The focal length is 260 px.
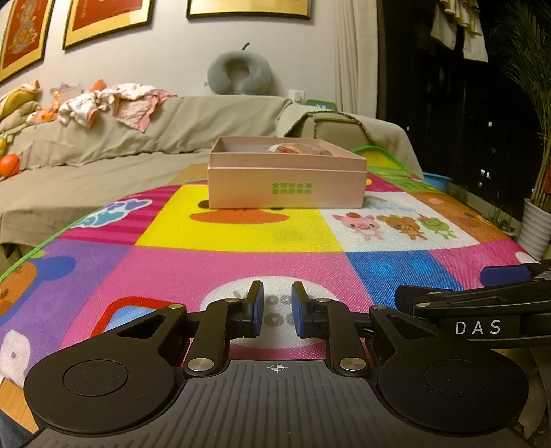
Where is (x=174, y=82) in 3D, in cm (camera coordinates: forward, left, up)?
(122.2, 58.0, 82.9)

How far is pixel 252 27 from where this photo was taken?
3.709ft

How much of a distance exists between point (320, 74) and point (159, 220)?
4.523 ft

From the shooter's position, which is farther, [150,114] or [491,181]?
[491,181]

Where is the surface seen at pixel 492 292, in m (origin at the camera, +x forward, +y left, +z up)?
(0.087, -0.103, -0.031)

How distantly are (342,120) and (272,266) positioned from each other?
20.06 inches

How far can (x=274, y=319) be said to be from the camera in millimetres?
158

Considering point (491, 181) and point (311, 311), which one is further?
point (491, 181)

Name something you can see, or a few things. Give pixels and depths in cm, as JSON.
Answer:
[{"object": "colourful play mat", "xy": [240, 237], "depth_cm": 25.7}, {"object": "pink open box", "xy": [286, 178], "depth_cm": 31.6}, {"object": "beige covered sofa", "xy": [137, 138], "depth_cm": 110.6}]

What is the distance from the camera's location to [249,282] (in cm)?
19.3

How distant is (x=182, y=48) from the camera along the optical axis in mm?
1145

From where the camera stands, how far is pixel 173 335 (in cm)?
7.6

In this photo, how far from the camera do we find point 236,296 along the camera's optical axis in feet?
0.579

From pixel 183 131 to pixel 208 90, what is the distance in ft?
1.105

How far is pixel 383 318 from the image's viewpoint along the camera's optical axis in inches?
3.26

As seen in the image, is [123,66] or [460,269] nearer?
[460,269]

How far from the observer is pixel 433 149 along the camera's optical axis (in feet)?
6.372

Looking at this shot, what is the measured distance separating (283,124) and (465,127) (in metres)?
2.020
